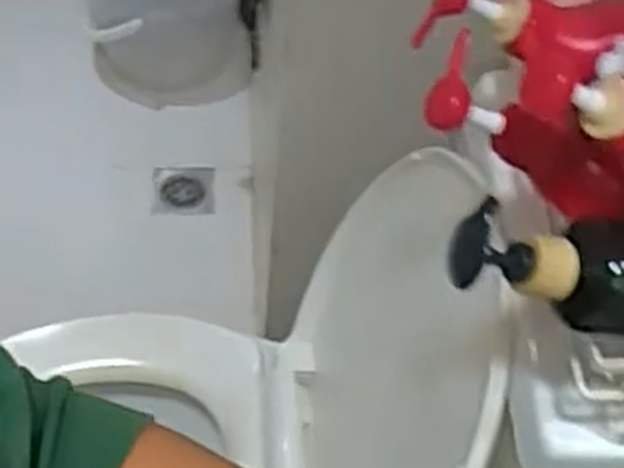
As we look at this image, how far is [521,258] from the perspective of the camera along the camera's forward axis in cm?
52.6

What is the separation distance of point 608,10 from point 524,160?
0.408 feet

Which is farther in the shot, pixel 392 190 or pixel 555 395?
pixel 392 190

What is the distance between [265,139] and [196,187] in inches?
6.48

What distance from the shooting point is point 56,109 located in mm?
1923

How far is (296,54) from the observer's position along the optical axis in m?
1.541

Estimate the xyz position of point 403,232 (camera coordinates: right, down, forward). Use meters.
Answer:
(0.077, -0.001, 0.912)

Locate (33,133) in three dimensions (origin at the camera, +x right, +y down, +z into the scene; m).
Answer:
(-0.518, -0.187, 1.928)

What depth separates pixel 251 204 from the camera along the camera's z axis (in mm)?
1801

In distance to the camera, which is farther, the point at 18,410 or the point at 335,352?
the point at 335,352

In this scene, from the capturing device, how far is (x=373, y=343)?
39.13 inches

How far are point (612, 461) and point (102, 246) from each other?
1.319m

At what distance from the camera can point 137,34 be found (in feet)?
6.100

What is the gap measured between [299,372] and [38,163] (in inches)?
39.61

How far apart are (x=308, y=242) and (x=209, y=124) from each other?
11.47 inches

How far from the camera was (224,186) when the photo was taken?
71.68 inches

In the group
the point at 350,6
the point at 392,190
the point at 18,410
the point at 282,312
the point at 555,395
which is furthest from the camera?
the point at 282,312

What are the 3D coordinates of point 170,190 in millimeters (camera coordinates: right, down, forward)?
(-248, -76, 1823)

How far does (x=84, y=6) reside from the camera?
6.191ft

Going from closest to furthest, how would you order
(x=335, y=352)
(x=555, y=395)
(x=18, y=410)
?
1. (x=18, y=410)
2. (x=555, y=395)
3. (x=335, y=352)

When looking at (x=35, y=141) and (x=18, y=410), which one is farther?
(x=35, y=141)

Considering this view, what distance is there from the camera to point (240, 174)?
1807mm

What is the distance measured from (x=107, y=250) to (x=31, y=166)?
0.735 ft
